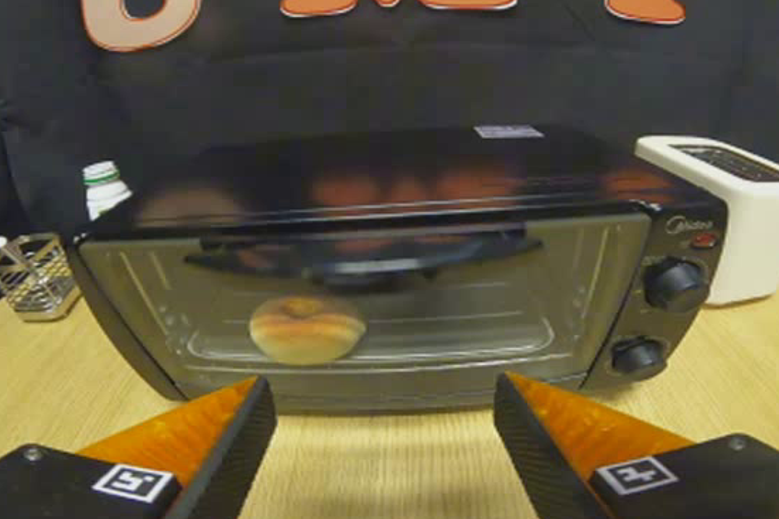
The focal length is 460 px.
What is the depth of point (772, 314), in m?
0.358
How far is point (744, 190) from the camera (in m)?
0.345
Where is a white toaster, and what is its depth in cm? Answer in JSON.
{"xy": [744, 212], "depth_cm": 34.8}
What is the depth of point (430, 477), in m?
0.259
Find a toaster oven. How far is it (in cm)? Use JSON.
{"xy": [399, 269], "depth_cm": 23.1}
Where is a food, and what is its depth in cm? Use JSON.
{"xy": [306, 328], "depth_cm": 25.7}
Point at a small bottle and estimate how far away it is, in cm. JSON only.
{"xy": [103, 191], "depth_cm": 41.6}
